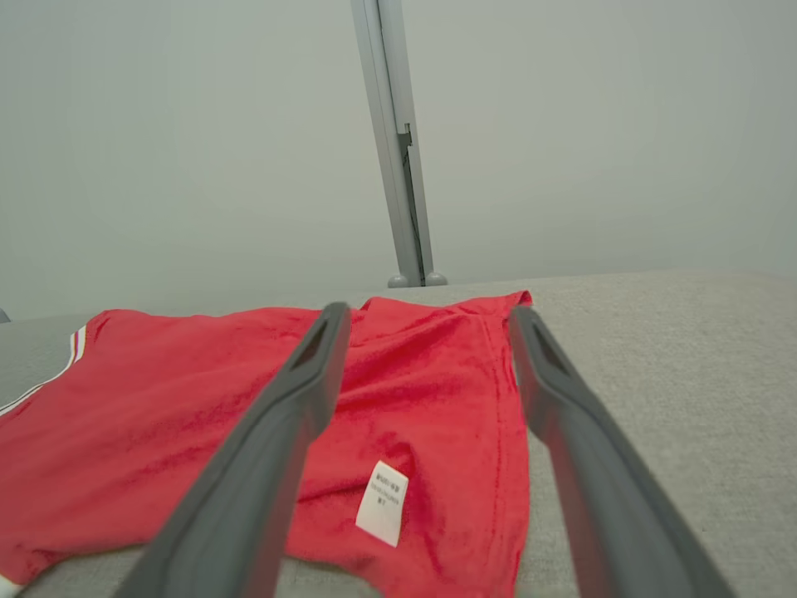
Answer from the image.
please estimate depth for the white care label near (379,513)
(in mm)
191 mm

In the real world, how long is the white care label near (379,513)? (in mm)
31 mm

